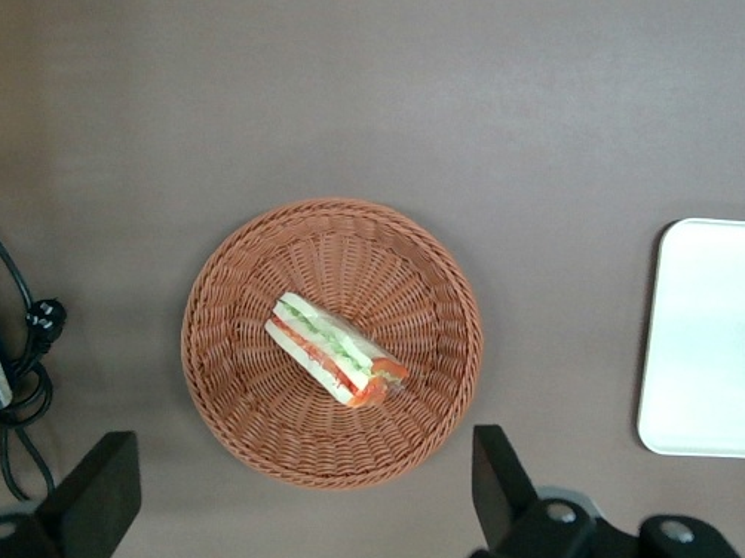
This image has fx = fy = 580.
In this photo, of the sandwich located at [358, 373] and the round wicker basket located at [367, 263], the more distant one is the round wicker basket.
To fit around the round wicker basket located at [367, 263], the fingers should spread 29.3 cm.
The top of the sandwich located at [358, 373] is 12.9 cm above the table.
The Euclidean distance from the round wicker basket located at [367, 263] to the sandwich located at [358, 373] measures 13.5 cm.
